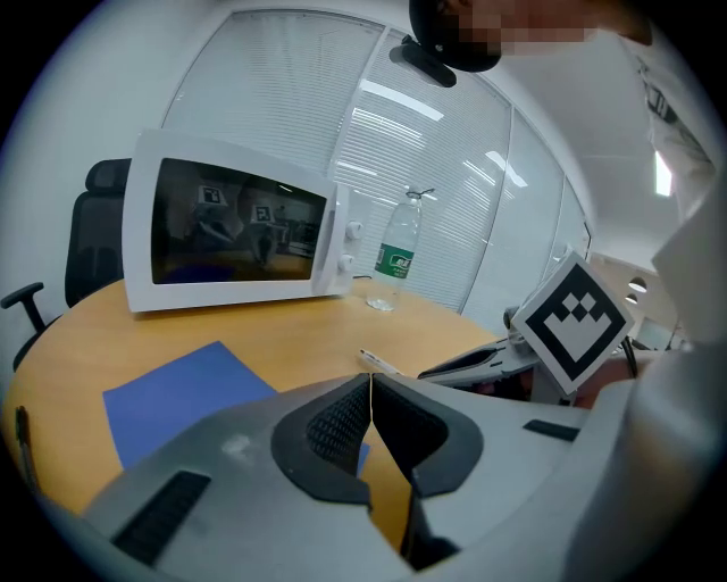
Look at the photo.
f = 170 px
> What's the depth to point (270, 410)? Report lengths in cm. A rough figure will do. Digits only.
6
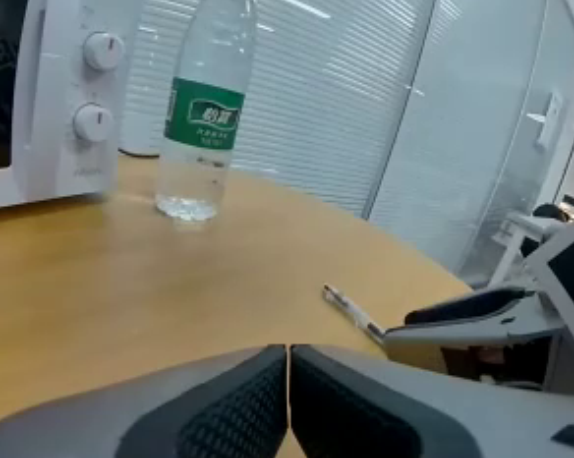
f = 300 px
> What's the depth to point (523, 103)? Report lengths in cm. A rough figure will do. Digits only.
140
